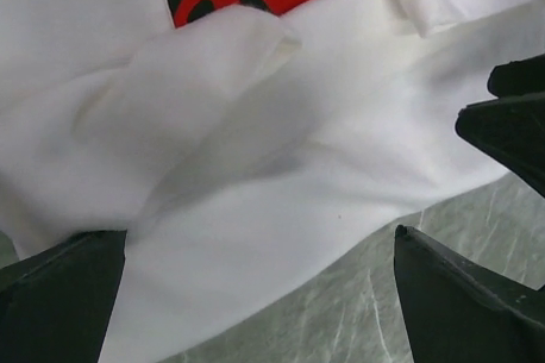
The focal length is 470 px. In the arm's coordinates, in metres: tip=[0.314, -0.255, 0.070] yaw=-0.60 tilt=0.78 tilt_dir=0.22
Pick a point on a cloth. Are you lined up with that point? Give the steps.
Cloth: at (250, 139)
Going straight down, the gripper lands at: (205, 195)
Offset right in the picture ≈ 0.018 m
Offset up in the picture ≈ 0.020 m
Picture right, in the arm's axes = (cos(yaw), sin(yaw)) = (cos(-0.60), sin(-0.60)) = (0.825, -0.565)
Picture up, in the arm's axes = (-sin(yaw), cos(yaw)) = (0.565, 0.825)
Move = offset right × picture right + offset up × picture up = 0.018 × (0.825, -0.565) + 0.020 × (0.565, 0.825) = (0.026, 0.006) m
Target = tip + move = (0.314, -0.255) + (0.026, 0.006) = (0.340, -0.249) m
Length of the move = √(0.026² + 0.006²) = 0.027 m
Lined up (within 0.02 m)? 0.027 ≥ 0.02, so no
